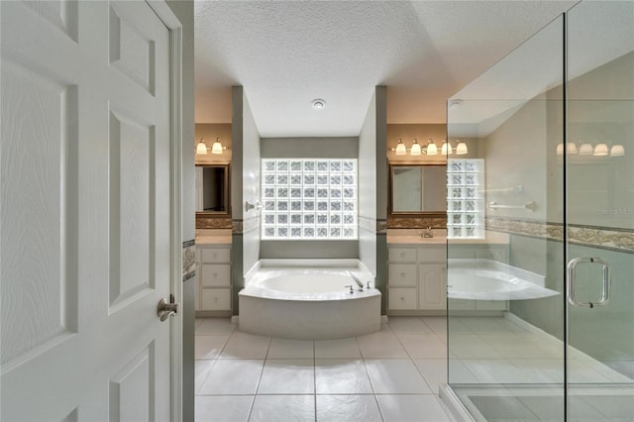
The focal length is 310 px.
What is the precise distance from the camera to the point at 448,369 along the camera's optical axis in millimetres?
2111

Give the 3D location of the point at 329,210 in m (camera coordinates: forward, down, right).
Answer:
(4.77, -0.01, 0.19)

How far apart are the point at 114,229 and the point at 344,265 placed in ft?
12.6

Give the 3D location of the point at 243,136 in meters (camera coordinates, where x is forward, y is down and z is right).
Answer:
(3.46, -0.84, -0.83)

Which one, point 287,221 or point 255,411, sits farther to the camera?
point 287,221

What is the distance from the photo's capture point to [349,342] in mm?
2918

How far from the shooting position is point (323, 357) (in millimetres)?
2621

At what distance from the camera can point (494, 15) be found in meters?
2.27

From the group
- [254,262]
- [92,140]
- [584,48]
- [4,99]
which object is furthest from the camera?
[254,262]

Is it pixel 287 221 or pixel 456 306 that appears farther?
pixel 287 221

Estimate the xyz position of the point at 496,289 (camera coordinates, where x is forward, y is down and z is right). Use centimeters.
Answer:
(198, 51, 115)

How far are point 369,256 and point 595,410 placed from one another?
8.30 feet

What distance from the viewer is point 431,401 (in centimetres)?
203

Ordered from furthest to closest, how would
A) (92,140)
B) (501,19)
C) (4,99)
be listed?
(501,19), (92,140), (4,99)

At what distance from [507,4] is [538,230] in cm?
163

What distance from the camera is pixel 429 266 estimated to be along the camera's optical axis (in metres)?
3.62

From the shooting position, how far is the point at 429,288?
3604 millimetres

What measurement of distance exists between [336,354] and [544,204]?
76.7 inches

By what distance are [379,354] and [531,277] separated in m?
1.44

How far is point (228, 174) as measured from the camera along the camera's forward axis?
14.6 ft

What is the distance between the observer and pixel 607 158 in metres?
1.53

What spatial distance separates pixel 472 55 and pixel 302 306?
280cm
